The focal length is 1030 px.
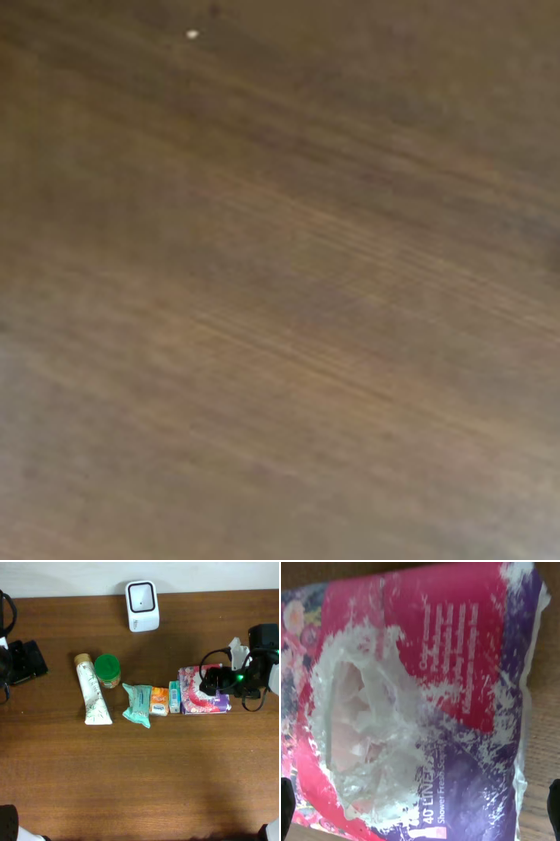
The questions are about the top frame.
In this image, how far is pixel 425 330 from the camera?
0.370m

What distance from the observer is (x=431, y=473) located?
14.98 inches

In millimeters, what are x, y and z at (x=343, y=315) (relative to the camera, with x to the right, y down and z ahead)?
(24, 12, 371)

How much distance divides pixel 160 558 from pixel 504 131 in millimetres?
202

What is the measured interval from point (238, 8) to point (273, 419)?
14.7 cm

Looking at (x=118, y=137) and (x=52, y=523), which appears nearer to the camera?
(x=118, y=137)

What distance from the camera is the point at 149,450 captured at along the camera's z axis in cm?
38.7

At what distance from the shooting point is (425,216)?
0.362 m

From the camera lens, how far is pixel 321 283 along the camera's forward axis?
37.0 cm

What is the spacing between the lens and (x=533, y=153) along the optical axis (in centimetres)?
35.5

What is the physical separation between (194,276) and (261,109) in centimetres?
6.4

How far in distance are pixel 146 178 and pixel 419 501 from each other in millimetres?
154

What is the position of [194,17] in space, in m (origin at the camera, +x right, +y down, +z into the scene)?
(-0.028, -0.090, 0.355)

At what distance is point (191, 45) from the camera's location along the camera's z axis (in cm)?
35.7

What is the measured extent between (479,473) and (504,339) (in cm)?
5.1

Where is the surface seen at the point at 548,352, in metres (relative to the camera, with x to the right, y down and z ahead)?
(0.098, 0.027, 0.368)

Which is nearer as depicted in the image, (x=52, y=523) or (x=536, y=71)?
(x=536, y=71)

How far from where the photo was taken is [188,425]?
1.259ft

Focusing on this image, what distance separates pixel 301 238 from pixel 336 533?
0.367 feet

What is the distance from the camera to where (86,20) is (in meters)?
0.358
